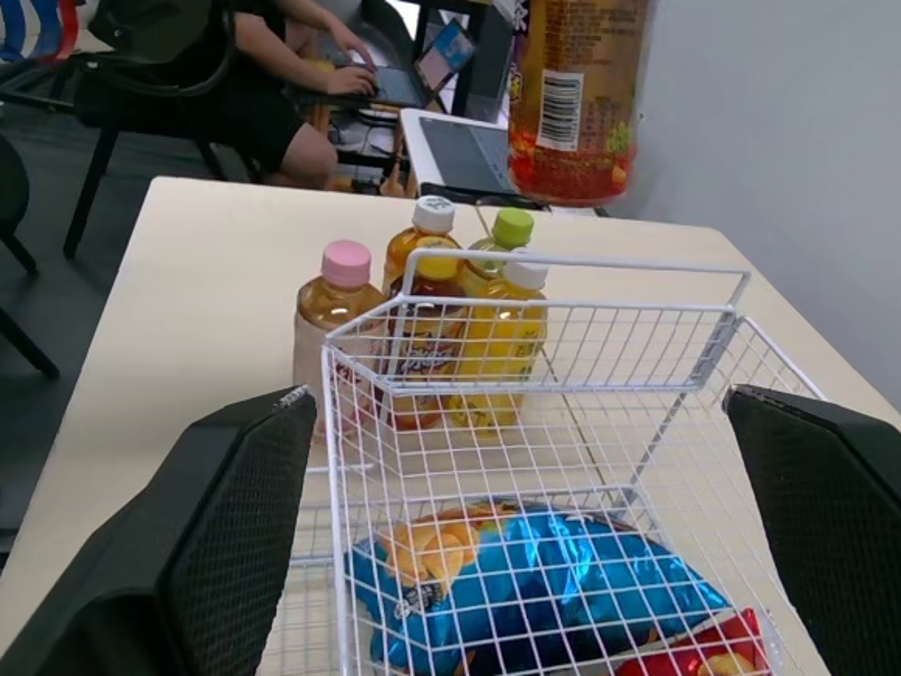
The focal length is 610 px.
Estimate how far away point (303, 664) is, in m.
0.344
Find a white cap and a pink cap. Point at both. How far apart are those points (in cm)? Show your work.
White cap: at (434, 212), depth ≈ 46.5 cm
Pink cap: at (347, 260), depth ≈ 39.1 cm
Difference across the image ≈ 7.0 cm
Depth difference = 46.5 - 39.1 = 7.4 cm
Distance = √(difference across the image² + depth difference²) = √(7.0² + 7.4²) = 10.2 cm
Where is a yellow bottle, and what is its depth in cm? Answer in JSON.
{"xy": [505, 336], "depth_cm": 43.4}
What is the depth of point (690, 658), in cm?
31.2
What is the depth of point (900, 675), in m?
0.064
